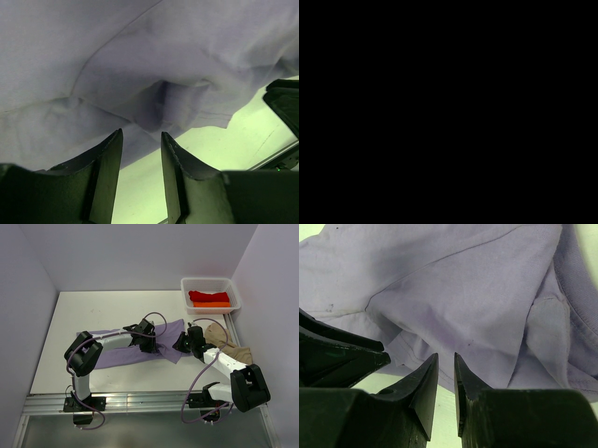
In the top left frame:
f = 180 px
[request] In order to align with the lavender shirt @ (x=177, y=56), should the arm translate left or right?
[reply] The lavender shirt @ (x=177, y=56)? right.
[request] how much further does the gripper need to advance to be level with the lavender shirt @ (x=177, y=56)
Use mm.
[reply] Something like 41 mm.
